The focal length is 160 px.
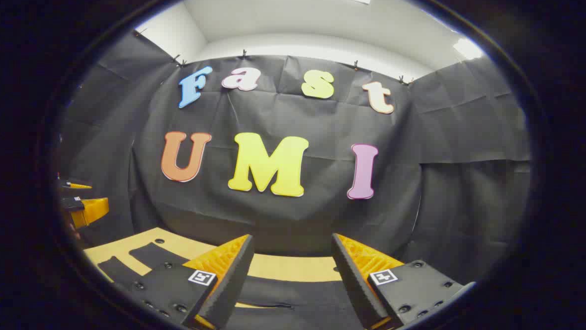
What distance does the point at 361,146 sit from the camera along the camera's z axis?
773mm

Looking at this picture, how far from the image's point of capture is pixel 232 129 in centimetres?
74.7

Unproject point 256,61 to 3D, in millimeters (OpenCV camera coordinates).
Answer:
(-238, -775, 825)

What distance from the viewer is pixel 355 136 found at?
0.801 m

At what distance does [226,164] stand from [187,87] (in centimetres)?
62.9

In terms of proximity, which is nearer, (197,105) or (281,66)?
(197,105)

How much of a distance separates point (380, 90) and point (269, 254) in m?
1.376

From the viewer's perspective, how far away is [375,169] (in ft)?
2.528

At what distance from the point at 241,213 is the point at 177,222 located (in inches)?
14.39

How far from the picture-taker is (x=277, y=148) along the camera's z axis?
0.749 meters

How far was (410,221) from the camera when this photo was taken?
0.736m

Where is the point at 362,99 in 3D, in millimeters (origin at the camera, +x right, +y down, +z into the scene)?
(435, -473, 871)

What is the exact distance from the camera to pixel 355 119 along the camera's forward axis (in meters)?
0.827

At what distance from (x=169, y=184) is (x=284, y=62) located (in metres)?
1.055

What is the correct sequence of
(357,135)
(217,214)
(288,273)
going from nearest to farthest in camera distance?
(288,273) → (217,214) → (357,135)

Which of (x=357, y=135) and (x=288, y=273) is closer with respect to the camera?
(x=288, y=273)

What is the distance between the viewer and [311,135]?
778 mm
